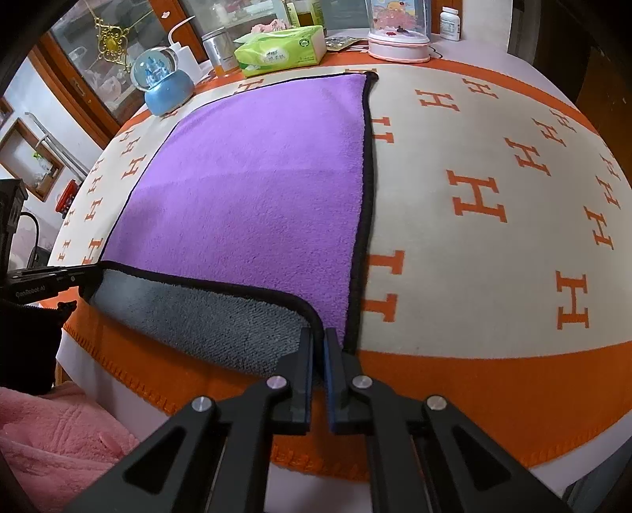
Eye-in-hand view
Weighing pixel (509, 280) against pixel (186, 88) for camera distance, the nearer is pixel (509, 280).
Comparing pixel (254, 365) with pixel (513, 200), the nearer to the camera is pixel (254, 365).
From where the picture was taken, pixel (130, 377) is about 14.6 centimetres away.
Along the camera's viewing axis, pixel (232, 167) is 20.0 centimetres out.
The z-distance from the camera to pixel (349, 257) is 14.7 centimetres.
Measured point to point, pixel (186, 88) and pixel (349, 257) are 46.1 centimetres apart.
